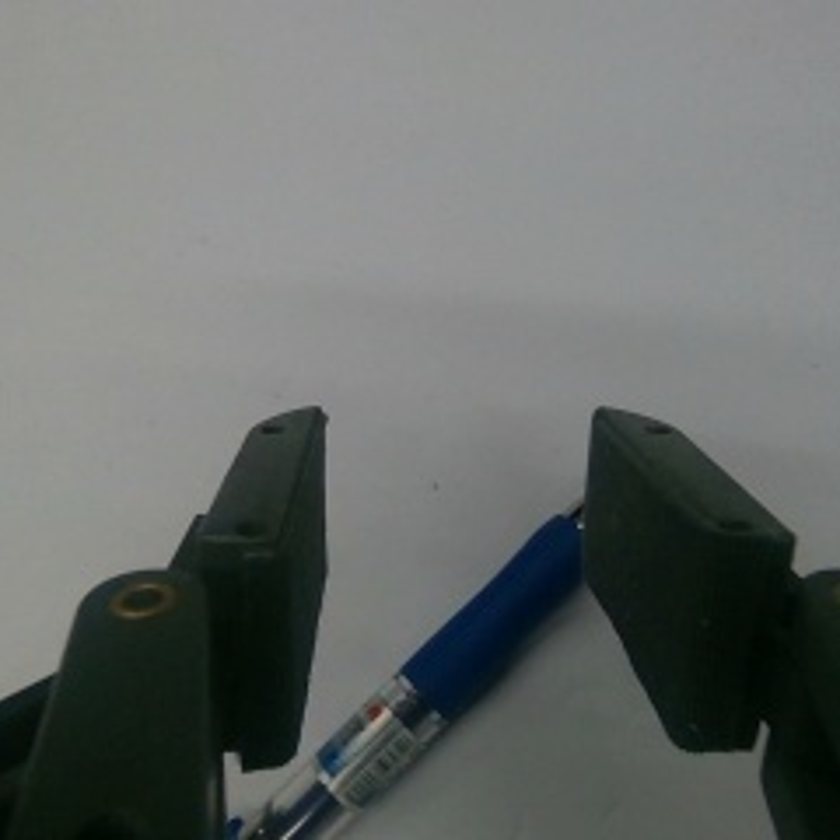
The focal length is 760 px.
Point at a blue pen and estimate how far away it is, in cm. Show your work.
Pixel: (442, 677)
Edges: (403, 669), (451, 720)
Apparent span = sqrt((451 - 403)**2 + (720 - 669)**2) = 70 px
Real span ~ 1.1 cm
Depth = focal length * real span / apparent span = 760 * 1.1 / 70 = 11.9 cm
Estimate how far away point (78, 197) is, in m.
0.195
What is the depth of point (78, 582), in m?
0.150
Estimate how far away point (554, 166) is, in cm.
17.3
